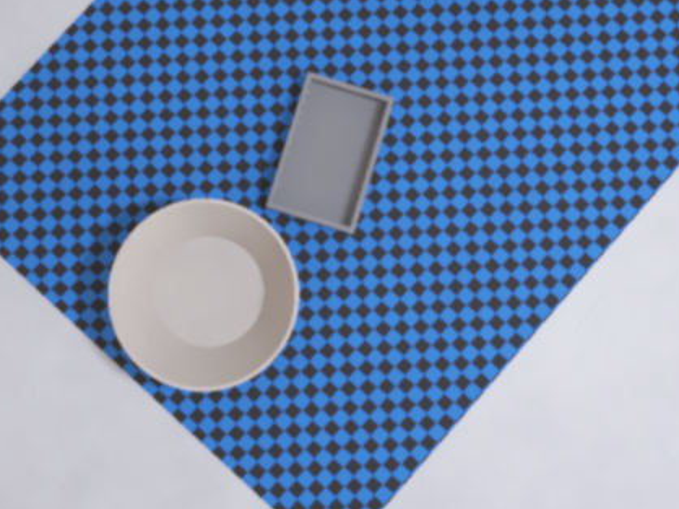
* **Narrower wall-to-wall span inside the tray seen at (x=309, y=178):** 53mm
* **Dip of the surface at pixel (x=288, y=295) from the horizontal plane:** 64°
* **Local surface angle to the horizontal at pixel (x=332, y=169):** 0°
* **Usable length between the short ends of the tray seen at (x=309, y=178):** 86mm
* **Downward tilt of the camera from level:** 87°
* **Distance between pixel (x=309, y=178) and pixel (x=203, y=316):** 114mm
